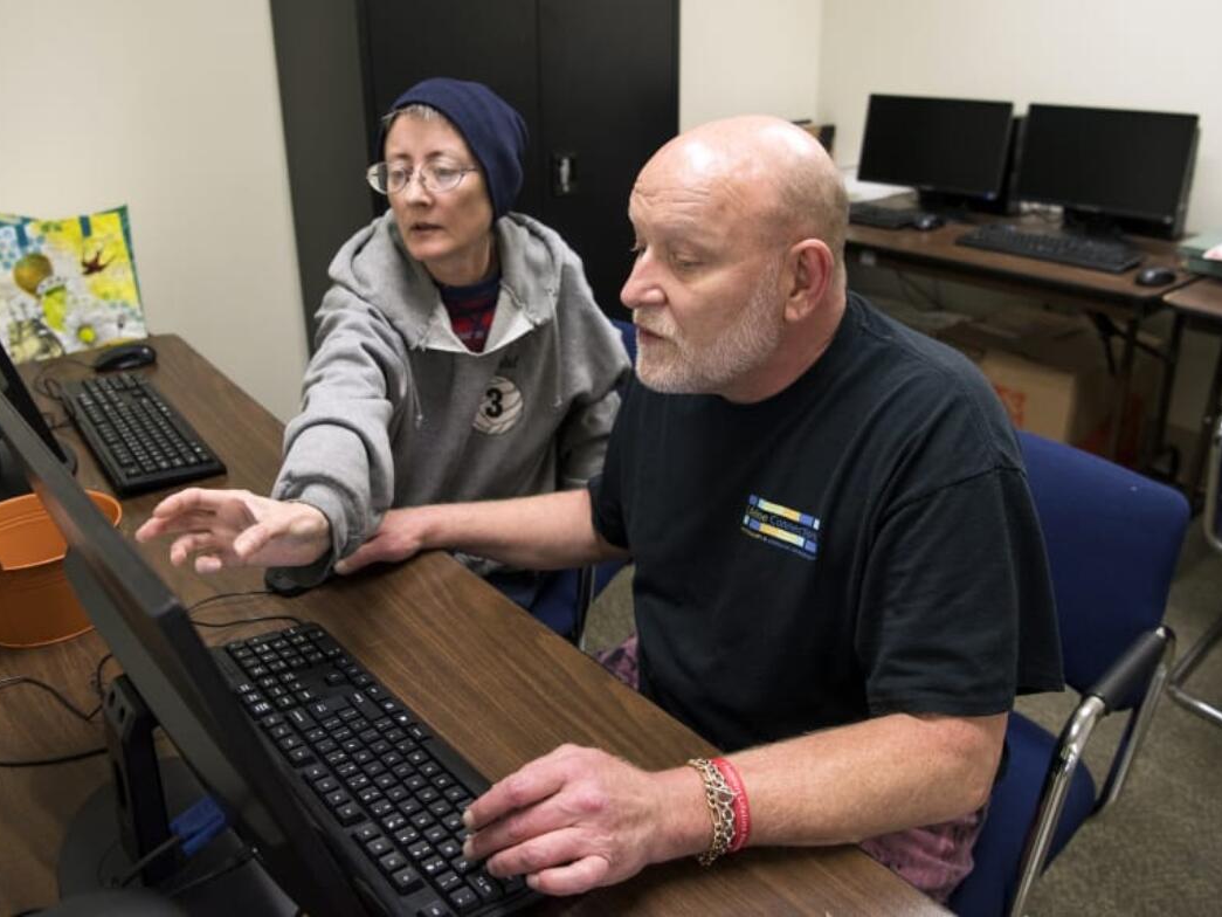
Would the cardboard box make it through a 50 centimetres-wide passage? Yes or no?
yes
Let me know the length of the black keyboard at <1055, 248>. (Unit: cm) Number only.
40
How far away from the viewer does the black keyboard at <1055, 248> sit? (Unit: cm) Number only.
308
